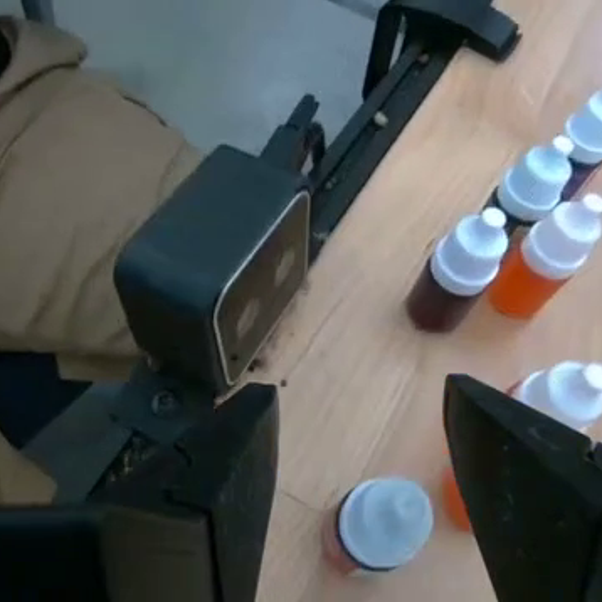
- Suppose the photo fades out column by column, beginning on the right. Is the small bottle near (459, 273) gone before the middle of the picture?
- yes
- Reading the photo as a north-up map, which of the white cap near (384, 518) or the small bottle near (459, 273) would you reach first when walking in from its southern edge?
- the white cap
